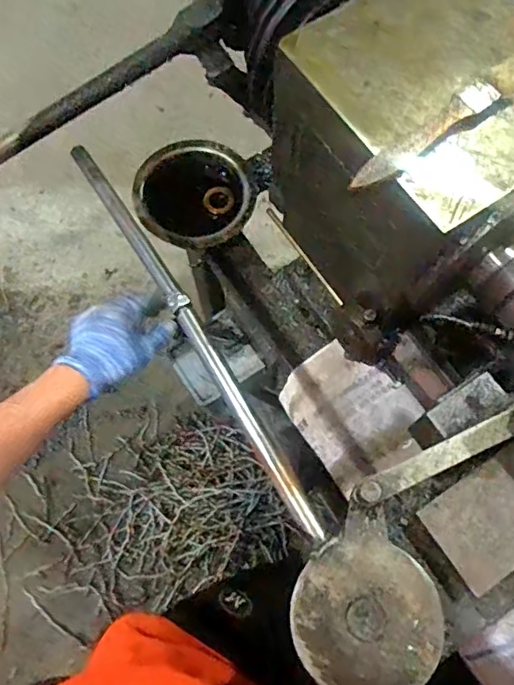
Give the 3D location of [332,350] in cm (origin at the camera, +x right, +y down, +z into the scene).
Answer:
(8.0, 0.8, 57.1)

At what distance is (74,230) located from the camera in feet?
4.656

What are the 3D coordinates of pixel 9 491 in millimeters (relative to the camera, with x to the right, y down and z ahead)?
(-565, 340, 1230)

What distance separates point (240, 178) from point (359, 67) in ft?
0.888

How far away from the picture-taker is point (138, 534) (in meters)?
1.209

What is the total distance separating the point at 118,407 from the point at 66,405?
824mm

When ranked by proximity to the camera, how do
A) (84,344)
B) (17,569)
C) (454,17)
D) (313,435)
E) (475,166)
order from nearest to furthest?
(475,166)
(454,17)
(84,344)
(313,435)
(17,569)

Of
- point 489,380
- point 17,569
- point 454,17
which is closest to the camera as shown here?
point 454,17

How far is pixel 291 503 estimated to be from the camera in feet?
1.291

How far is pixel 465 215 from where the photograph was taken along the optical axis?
12.24 inches

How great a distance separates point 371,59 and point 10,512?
1230mm

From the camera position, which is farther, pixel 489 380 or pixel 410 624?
pixel 489 380

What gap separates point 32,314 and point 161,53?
1.119 m

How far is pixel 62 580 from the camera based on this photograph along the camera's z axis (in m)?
1.193

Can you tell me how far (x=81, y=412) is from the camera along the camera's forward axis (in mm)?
1246

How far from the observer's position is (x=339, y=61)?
1.146 ft

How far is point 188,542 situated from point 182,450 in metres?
0.205

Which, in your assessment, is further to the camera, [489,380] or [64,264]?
[64,264]

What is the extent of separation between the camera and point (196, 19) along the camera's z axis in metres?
0.460

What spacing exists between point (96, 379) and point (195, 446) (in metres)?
0.795

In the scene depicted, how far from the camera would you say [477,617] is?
38.2 centimetres

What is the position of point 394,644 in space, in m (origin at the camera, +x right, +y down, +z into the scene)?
(0.090, 0.198, 0.355)

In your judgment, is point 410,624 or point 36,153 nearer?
point 410,624
